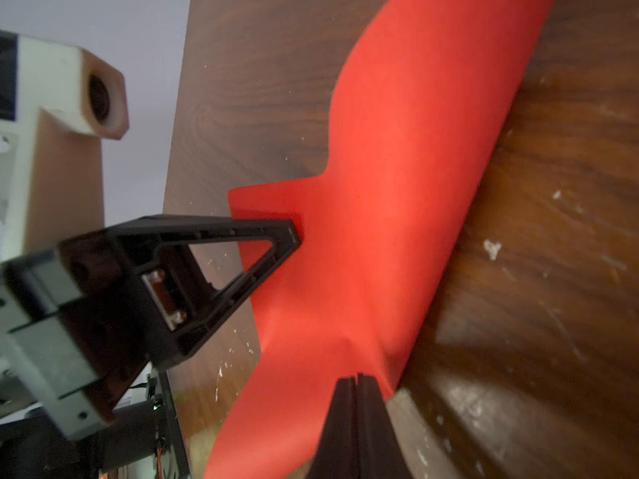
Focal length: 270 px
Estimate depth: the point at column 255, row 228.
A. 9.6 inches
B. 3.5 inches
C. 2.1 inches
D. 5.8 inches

D.

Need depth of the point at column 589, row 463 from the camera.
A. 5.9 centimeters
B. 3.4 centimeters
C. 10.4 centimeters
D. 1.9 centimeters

A.

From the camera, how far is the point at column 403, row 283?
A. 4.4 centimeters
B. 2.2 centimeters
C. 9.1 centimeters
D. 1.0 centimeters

C.

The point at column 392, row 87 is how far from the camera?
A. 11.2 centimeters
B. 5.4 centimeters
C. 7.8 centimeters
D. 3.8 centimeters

C.

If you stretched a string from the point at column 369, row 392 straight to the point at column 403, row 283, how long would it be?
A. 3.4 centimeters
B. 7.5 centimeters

A.

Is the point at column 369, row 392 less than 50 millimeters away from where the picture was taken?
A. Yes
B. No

B.

